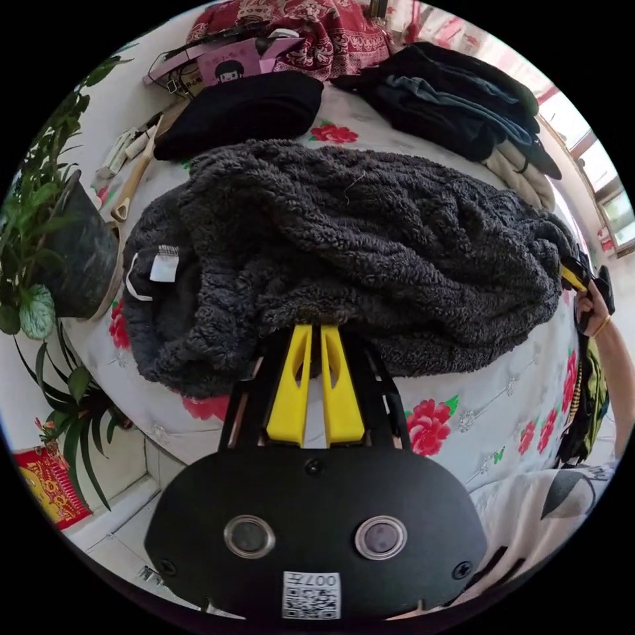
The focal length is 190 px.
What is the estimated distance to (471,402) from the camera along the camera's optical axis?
155mm

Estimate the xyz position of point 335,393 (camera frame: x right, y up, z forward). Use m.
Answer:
(0.006, -0.030, 0.075)

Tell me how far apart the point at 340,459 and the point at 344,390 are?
3.2cm

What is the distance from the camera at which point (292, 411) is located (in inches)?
2.67

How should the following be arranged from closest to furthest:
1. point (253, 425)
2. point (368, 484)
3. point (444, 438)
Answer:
point (368, 484)
point (253, 425)
point (444, 438)

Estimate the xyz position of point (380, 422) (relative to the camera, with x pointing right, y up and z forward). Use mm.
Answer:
(23, -38, 64)

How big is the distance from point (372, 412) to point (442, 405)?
0.470 ft

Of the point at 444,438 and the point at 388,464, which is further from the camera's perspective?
the point at 444,438

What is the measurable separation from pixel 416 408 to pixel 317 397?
0.314 ft

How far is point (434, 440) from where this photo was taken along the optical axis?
150 millimetres

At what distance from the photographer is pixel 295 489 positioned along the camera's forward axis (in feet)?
0.130

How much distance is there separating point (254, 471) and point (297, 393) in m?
0.037

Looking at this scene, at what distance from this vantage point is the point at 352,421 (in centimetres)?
6.5

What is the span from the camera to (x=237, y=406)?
0.226 feet

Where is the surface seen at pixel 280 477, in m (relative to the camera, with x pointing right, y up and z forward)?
(-0.012, -0.045, 0.042)

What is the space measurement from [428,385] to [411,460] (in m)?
0.135

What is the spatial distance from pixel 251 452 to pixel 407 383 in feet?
0.488

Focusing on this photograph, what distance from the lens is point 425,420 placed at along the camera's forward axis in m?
0.152

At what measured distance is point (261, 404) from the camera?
0.227ft

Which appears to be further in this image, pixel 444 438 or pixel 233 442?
pixel 444 438

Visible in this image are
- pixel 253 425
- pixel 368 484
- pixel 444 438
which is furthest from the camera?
pixel 444 438

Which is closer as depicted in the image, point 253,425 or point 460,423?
point 253,425

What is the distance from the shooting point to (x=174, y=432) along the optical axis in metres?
0.137
